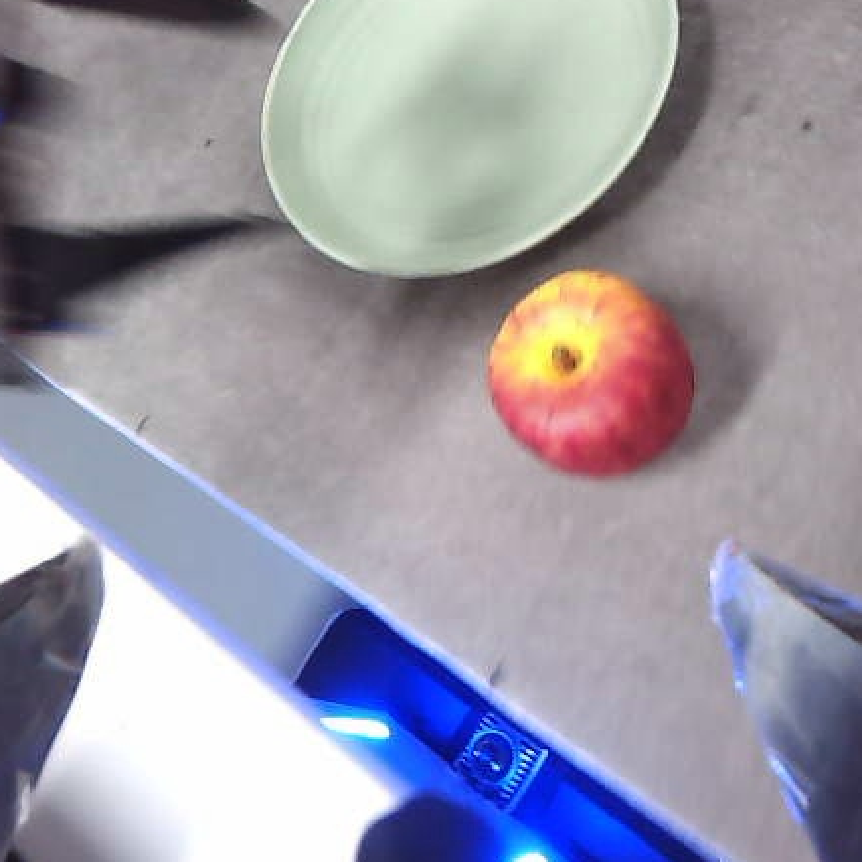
which way from the jaws is the green plate at (471, 76) in the image, right or left? Answer: right
is the apple sitting to the left of the fingers? True or false? Answer: false
relative to the apple, is the green plate at (471, 76) down or up in the photo Answer: up
